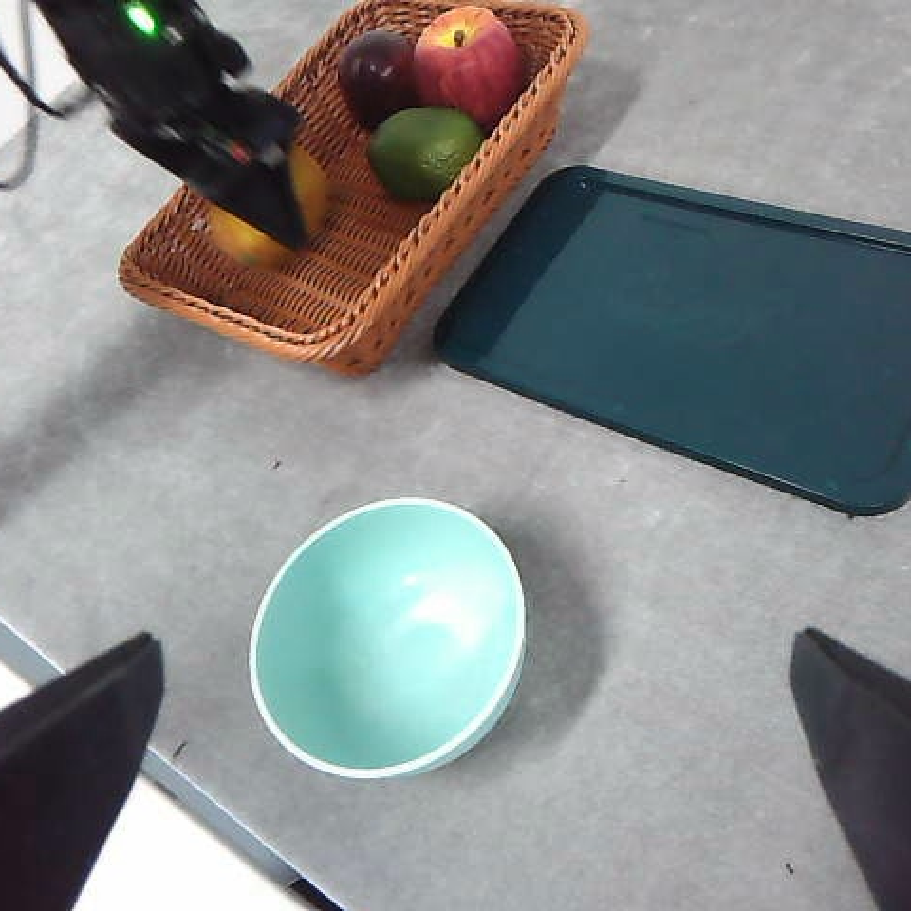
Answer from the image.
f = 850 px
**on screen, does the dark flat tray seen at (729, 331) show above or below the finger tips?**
above

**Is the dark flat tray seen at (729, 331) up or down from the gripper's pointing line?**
down

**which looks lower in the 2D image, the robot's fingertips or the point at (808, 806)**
the point at (808, 806)

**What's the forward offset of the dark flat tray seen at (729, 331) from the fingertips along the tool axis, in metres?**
0.336 metres

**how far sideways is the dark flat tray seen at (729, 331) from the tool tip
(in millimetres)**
right 132 millimetres

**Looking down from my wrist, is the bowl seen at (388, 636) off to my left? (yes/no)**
yes

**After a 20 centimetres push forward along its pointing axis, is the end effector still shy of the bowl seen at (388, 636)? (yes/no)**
yes

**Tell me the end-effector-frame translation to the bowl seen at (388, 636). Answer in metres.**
left 0.043 metres, down 0.159 metres, forward 0.247 metres

